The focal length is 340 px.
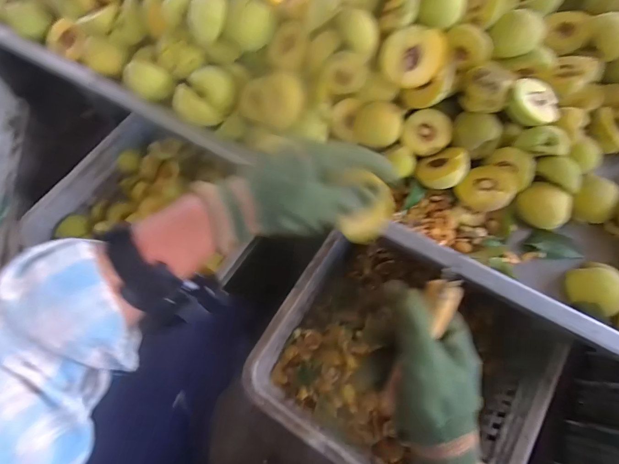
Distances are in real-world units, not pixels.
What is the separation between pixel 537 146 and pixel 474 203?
0.091 m

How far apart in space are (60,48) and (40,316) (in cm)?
45.3

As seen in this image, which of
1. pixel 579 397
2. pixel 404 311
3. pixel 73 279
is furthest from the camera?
pixel 579 397

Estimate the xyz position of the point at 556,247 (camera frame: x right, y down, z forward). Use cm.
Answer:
(28.4, 1.8, 39.6)

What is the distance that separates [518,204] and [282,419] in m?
0.402

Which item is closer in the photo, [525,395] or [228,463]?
[525,395]

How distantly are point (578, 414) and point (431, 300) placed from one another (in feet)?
1.862

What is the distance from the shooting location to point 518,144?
404mm

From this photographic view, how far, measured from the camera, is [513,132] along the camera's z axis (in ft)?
1.358

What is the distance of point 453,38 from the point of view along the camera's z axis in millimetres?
394

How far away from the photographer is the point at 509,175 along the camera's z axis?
392 mm

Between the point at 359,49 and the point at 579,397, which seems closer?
the point at 359,49

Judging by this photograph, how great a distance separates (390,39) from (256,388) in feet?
1.522

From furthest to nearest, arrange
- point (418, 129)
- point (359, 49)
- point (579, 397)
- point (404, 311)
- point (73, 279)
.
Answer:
point (579, 397) > point (418, 129) > point (359, 49) > point (404, 311) > point (73, 279)

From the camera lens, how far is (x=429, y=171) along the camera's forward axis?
41.4 cm

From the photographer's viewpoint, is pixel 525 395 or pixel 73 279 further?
pixel 525 395

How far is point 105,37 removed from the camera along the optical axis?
0.451 m

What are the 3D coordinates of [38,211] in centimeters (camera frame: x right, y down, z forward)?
(-46.9, -3.5, 59.5)

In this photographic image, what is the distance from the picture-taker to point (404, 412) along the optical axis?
0.873ft

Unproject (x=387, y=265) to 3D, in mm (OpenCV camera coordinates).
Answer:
(145, 63, 641)

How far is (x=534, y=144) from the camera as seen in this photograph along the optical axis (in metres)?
0.387

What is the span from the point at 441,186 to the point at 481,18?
195 millimetres

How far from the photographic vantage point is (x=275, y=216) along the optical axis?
0.848ft
